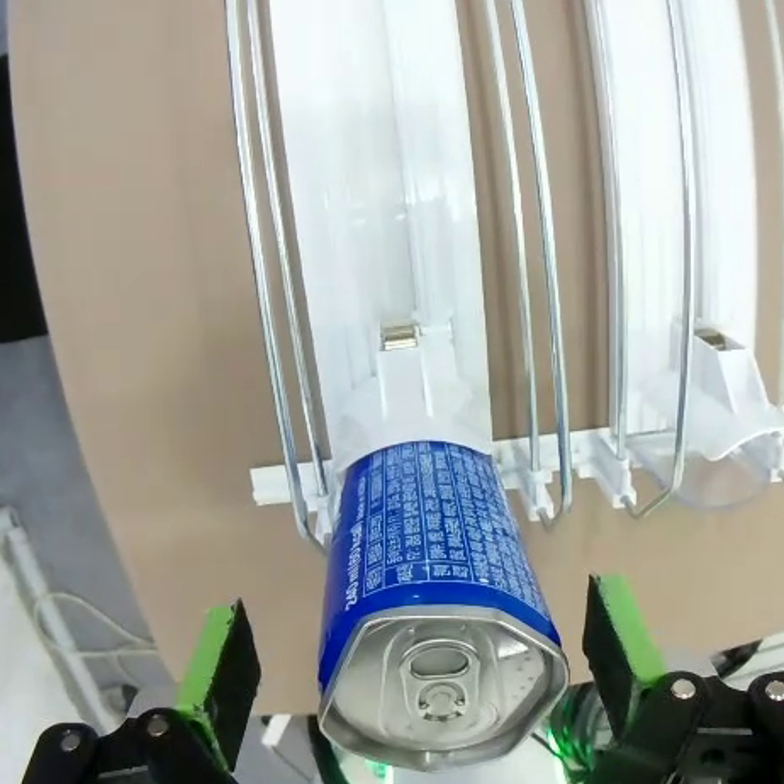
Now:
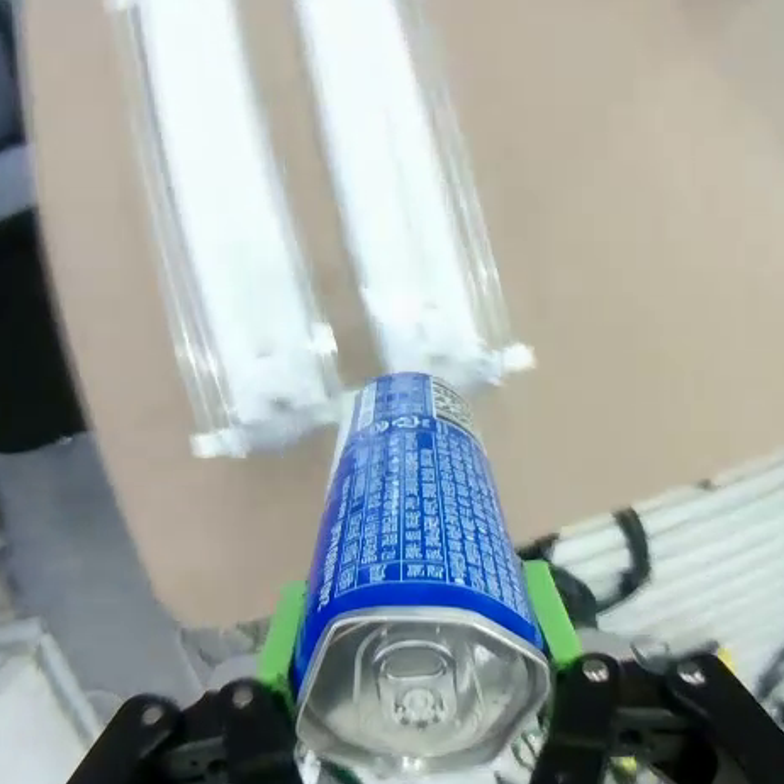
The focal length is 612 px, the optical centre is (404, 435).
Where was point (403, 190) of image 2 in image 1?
[704, 116]
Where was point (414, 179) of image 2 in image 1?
[724, 103]
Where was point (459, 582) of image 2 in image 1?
on the gripper
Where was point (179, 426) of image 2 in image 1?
[225, 444]
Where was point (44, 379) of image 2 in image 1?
hidden
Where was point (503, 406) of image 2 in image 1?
[742, 488]
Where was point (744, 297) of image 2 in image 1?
out of view
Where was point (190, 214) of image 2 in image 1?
[306, 60]
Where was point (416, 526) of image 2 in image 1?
moved
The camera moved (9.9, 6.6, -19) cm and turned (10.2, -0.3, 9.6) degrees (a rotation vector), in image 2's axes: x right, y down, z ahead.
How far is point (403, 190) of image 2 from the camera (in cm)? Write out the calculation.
Match in image 1: (704, 116)
Lens distortion: too large to triangulate
Depth ~ 40.6 cm
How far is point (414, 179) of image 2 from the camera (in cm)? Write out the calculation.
Match in image 1: (724, 103)
Lens distortion: too large to triangulate
Depth ~ 40.5 cm
